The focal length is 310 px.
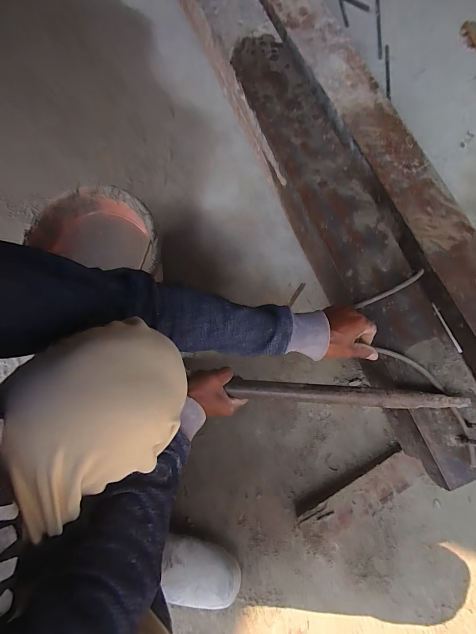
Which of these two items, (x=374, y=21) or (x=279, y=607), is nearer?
(x=279, y=607)

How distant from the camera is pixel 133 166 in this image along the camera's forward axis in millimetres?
753

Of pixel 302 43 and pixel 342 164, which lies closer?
pixel 342 164

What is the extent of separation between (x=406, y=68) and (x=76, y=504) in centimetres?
109.7

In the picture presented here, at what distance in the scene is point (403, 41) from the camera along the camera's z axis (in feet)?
2.649

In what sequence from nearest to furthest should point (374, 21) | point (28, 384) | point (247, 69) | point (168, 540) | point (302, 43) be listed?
point (28, 384)
point (168, 540)
point (247, 69)
point (302, 43)
point (374, 21)

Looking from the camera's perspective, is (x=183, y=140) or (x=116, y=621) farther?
(x=183, y=140)

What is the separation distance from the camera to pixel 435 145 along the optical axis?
2.475 ft

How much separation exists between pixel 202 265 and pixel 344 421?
0.441 metres

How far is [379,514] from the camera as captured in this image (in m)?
0.555

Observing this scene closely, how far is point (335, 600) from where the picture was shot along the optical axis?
0.524m

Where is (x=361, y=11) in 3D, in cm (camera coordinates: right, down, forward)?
(32.3, -79.0, 82.8)

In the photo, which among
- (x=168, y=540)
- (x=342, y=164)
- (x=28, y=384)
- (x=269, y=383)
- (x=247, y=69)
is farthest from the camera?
(x=247, y=69)

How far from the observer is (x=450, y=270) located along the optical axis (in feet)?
1.873

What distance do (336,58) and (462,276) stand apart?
21.68 inches

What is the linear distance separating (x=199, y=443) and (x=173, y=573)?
206 mm

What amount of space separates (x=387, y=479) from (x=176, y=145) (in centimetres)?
85.9

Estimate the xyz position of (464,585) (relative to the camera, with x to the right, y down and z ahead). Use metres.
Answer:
(0.411, 0.489, 0.519)

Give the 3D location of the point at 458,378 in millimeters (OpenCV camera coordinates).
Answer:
(348, 98, 466)

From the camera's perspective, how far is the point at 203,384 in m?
0.442

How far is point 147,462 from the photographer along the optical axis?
25.0 cm

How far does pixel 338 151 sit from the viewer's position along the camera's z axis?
1.893 ft

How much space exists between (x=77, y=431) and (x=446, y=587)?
0.704 m
